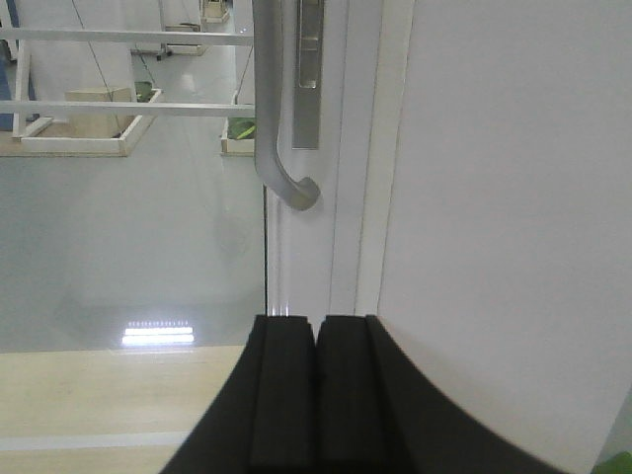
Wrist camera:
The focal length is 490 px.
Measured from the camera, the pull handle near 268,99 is 42.9 centimetres away.
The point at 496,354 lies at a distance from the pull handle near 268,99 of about 47.1 centimetres.
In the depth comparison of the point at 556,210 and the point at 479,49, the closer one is the point at 479,49.
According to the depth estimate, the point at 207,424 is 7.8 centimetres from the camera.
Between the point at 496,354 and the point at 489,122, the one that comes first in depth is the point at 489,122.
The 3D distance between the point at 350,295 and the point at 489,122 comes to 25.3 centimetres.
